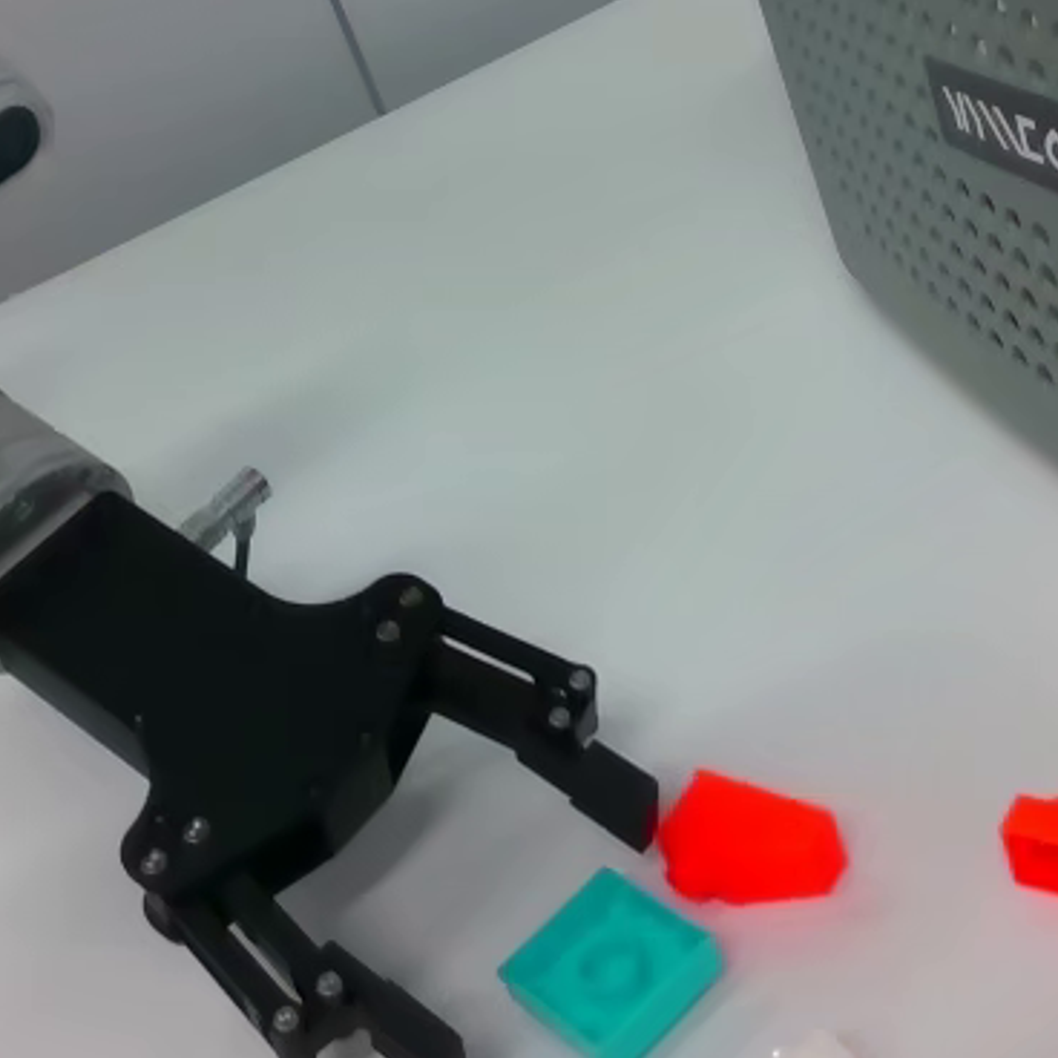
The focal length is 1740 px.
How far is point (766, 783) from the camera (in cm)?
38.8
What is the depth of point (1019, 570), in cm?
41.2
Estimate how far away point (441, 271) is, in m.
0.653
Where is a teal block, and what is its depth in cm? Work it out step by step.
Location: (610, 961)
Endpoints: (554, 914), (676, 1024)
Size in pixels = sqrt((676 - 554)**2 + (1024 - 914)**2) = 164 px
Real size ~ 3.4 cm
Distance = focal length * real size / size in pixels = 1740 * 3.4 / 164 = 36.1 cm
